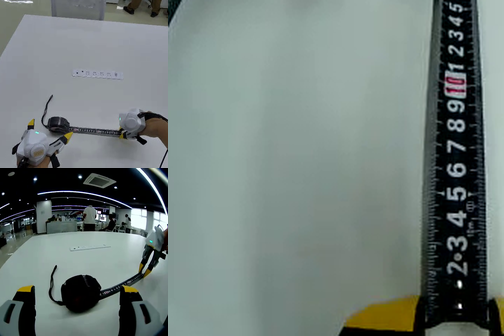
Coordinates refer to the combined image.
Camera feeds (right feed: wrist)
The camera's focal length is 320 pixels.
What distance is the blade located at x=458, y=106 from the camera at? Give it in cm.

Roughly 12.4 centimetres from the viewpoint.

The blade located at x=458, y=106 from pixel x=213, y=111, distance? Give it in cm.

Somewhere around 15.3 centimetres.

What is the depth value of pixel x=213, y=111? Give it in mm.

198 millimetres, roughly.

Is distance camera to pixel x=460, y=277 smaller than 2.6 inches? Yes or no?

No.

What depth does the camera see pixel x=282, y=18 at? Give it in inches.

7.8 inches, roughly.

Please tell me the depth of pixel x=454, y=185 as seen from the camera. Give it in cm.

11.6 centimetres or so.

